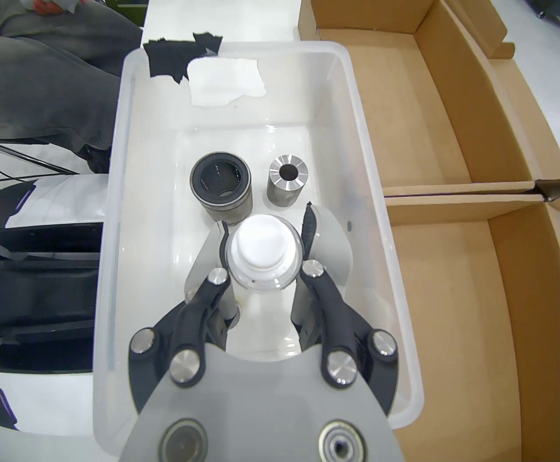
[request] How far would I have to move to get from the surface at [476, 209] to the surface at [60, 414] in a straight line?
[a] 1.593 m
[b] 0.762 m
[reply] b
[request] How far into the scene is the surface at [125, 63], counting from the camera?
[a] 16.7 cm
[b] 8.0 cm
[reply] a
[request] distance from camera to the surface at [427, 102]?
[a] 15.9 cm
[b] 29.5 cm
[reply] b
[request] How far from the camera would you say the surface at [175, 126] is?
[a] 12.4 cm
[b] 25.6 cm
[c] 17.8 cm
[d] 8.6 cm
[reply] b
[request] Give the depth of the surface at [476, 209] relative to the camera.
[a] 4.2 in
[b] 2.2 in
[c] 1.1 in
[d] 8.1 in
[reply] d
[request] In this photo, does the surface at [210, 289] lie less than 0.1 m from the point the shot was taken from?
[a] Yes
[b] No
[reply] a
